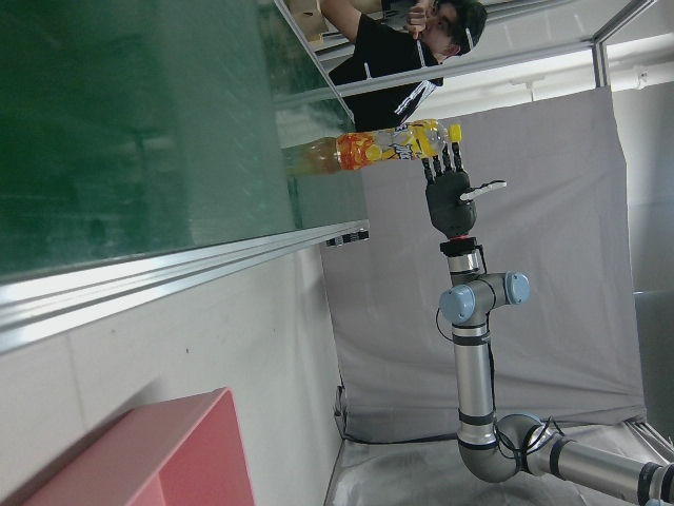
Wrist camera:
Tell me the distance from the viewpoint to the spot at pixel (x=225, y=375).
74.6 cm
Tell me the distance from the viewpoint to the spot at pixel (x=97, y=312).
17.2 cm
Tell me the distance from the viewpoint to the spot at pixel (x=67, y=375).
42.5 cm
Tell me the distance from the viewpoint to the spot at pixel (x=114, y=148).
19.2 cm
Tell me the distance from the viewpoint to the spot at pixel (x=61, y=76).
16.7 cm
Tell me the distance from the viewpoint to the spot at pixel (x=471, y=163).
147.7 cm
